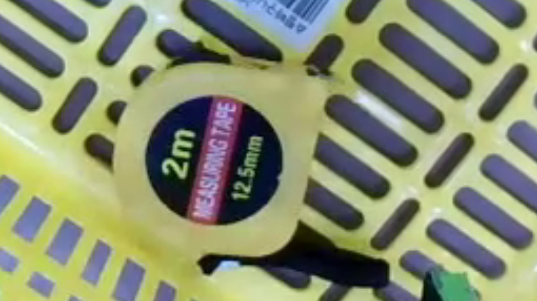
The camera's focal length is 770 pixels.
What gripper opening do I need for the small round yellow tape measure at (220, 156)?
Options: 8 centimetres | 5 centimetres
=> 5 centimetres
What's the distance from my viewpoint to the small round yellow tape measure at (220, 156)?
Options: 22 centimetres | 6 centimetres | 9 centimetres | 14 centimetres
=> 22 centimetres
